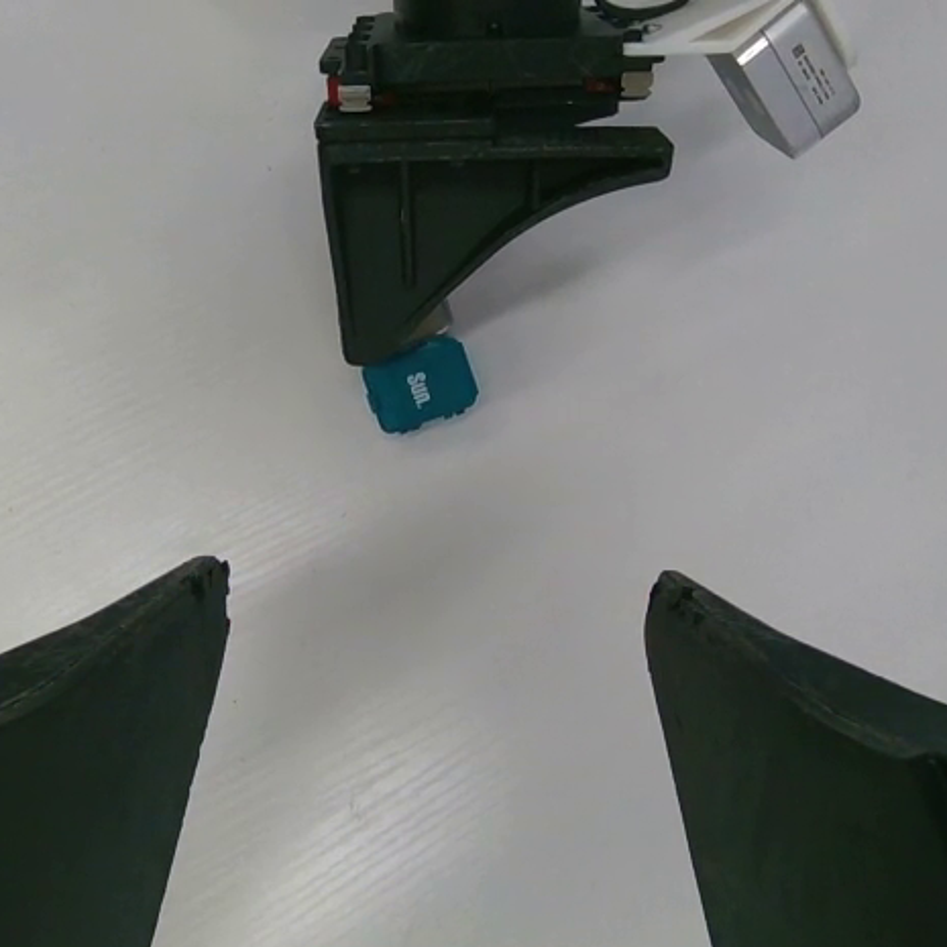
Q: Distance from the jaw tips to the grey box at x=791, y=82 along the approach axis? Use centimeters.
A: 15 cm.
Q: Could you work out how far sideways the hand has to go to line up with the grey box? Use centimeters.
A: 10 cm right.
